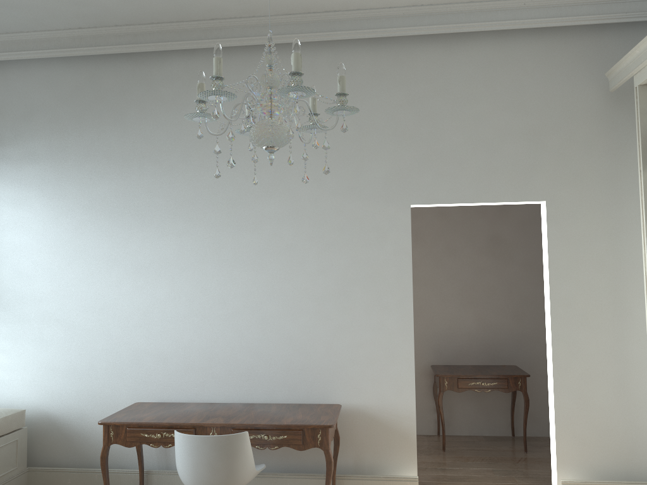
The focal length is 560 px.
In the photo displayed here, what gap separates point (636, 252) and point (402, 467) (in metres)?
2.11

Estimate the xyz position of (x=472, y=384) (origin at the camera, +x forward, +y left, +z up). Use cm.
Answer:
(480, -127, -121)

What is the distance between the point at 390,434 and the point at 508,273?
89.4 inches

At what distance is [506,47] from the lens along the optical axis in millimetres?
3870

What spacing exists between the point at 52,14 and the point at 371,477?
381 cm

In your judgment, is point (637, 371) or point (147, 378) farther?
point (147, 378)

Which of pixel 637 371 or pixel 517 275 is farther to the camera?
pixel 517 275

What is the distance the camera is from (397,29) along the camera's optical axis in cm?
384

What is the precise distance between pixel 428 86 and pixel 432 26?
15.7 inches

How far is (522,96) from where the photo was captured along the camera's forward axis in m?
3.84

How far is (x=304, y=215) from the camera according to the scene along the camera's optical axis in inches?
156

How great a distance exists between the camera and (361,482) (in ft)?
12.2

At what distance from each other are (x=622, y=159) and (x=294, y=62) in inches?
112

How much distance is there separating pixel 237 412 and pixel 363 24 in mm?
2731

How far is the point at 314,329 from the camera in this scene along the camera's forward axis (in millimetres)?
3893

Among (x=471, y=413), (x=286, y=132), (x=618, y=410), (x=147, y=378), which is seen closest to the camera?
(x=286, y=132)

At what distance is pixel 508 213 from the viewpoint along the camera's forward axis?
5.38m

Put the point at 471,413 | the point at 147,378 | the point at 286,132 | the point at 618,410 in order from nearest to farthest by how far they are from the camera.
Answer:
the point at 286,132 < the point at 618,410 < the point at 147,378 < the point at 471,413

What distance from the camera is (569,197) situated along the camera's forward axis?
3763 mm

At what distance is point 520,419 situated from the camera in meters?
5.25

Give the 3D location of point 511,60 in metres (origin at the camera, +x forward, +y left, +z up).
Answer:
(3.86, -1.30, 1.25)

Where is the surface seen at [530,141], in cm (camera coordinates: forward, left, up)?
(381, -141, 69)

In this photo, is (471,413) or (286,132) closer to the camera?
(286,132)
